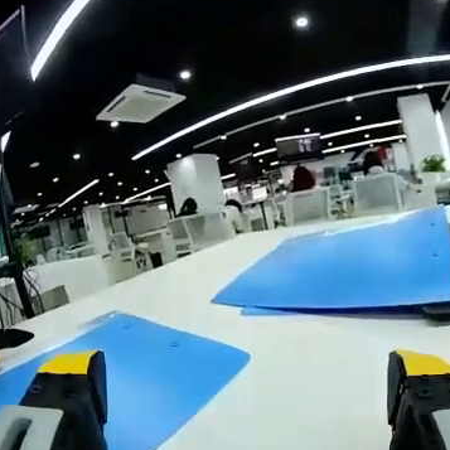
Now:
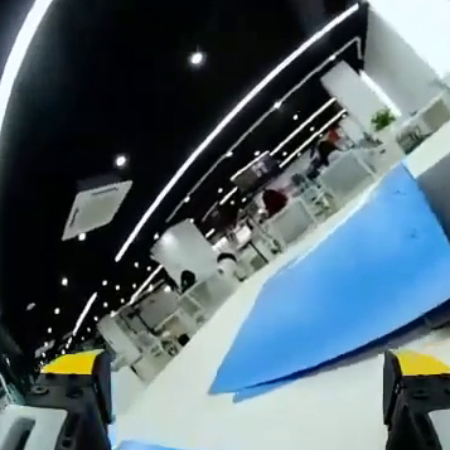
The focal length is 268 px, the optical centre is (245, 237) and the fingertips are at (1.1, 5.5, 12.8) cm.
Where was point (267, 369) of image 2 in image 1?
[276, 299]
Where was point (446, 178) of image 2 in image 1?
out of view
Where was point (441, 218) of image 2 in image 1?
out of view
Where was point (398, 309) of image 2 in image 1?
[404, 294]
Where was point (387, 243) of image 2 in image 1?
[408, 253]
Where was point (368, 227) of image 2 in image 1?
[396, 236]
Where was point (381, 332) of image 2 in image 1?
[379, 303]
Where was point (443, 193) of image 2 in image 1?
out of view
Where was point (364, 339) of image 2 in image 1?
[364, 304]
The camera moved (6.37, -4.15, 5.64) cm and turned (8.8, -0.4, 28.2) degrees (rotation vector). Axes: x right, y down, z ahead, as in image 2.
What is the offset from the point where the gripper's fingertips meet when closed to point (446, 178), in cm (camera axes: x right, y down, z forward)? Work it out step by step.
Match in image 1: out of view, so can't triangulate
Depth: about 23.3 cm
Right of the camera: about 22.6 cm
Down from the camera: about -6.6 cm
From the fingertips = (right, down, depth) - fingertips = (22.6, -6.6, 23.3) - (1.1, 5.5, 12.8) = (21.5, -12.1, 10.5) cm
Between the fingers? no
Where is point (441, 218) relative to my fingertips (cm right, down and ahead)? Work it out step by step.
Match in image 1: out of view, so can't triangulate
Depth: about 19.7 cm
Right of the camera: about 17.9 cm
Down from the camera: about -1.7 cm
From the fingertips = (right, down, depth) - fingertips = (17.9, -1.7, 19.7) - (1.1, 5.5, 12.8) = (16.8, -7.2, 6.9) cm
Between the fingers? no
